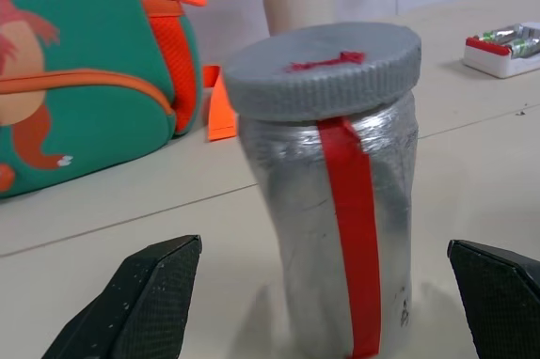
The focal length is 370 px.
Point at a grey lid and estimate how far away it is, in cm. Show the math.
Position in the image: (266, 91)
Endpoints: (226, 88), (420, 55)
Apparent size = sqrt((420 - 226)^2 + (88 - 55)^2) = 197 px
Actual size ≈ 4.6 cm
Depth = focal length * actual size / apparent size = 370 * 4.6 / 197 = 8.6 cm
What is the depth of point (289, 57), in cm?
8.9
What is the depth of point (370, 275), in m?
0.107
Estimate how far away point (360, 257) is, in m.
0.102
